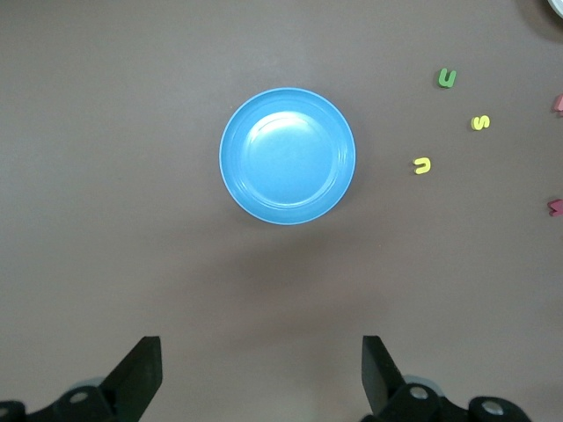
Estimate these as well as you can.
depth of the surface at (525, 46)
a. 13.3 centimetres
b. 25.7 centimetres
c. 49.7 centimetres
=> c
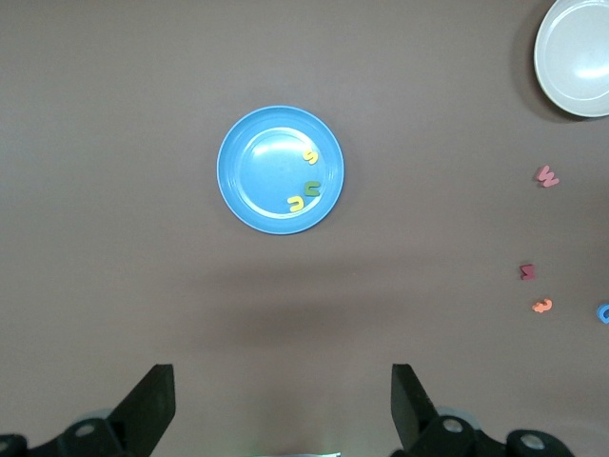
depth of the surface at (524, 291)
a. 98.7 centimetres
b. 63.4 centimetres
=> b
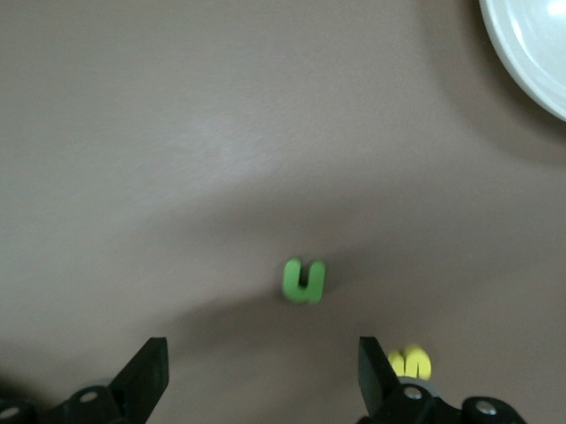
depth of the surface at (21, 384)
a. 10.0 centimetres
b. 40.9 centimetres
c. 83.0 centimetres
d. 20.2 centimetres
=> d
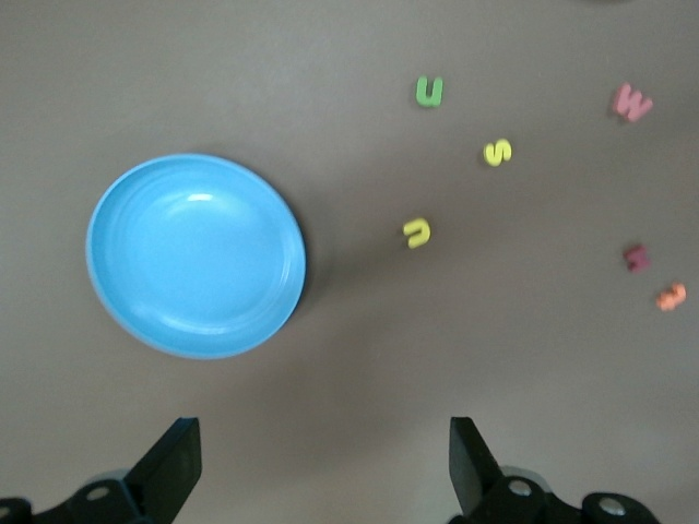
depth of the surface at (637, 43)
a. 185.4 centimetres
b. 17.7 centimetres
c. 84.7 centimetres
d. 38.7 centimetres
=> d
